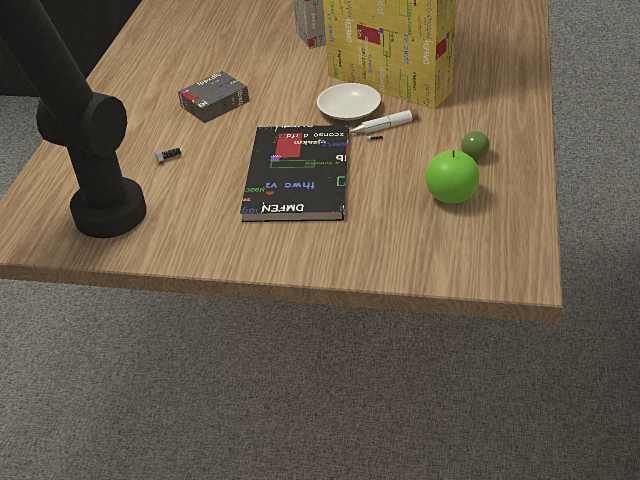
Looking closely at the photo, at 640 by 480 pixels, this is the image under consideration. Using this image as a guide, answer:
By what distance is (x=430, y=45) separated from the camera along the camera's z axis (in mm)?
1226

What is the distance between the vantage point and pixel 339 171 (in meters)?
1.167

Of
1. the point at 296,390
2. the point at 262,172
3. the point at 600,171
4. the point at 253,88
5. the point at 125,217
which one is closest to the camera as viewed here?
the point at 125,217

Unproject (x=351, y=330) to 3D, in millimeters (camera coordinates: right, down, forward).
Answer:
(71, 205, 1925)

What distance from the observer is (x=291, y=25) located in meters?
1.525

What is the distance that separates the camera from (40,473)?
169.7cm

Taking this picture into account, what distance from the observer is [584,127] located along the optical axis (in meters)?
2.447

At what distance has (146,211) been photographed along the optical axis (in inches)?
45.48

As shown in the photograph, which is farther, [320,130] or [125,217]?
[320,130]

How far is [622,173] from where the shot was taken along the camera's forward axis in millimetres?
2279

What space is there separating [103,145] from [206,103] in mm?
291

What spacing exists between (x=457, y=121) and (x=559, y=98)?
1.425 meters

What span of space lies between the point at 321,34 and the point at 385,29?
21.4 centimetres

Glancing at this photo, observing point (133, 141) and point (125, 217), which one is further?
point (133, 141)

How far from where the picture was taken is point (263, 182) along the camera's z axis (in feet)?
3.805

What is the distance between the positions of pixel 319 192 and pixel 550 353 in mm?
913

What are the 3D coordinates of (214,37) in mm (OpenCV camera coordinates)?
(-187, -360, 1511)
